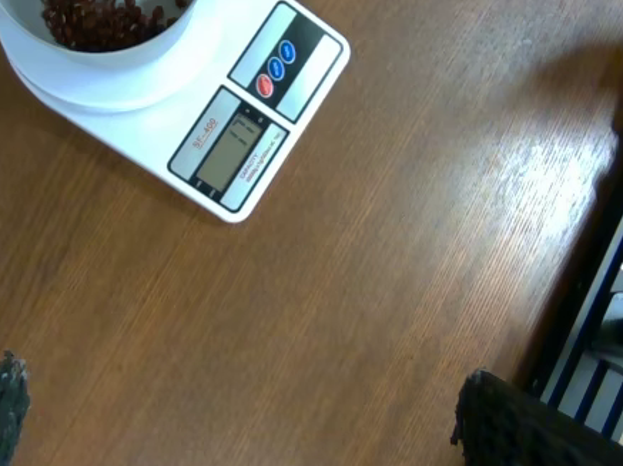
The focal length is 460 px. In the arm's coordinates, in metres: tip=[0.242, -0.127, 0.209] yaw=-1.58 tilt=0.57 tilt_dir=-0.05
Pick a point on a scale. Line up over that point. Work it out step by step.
Scale: at (203, 113)
Where the gripper would land: (239, 316)
Offset right in the image: about -0.025 m
Offset up in the image: about 0.134 m
Image right, in the arm's axes = (cos(yaw), sin(yaw)) = (cos(-1.58), sin(-1.58)) = (-0.009, -1.000)
Image up, in the arm's axes = (-sin(yaw), cos(yaw)) = (1.000, -0.009)
Move = offset right * image right + offset up * image up = -0.025 * (-0.009, -1.000) + 0.134 * (1.000, -0.009) = (0.134, 0.024) m
New position = tip + move = (0.242, -0.127) + (0.134, 0.024) = (0.376, -0.103) m
Distance to move = sqrt(0.134^2 + 0.024^2) = 0.136 m
Already lined up (within 0.02 m)? 0.136 >= 0.02, so no
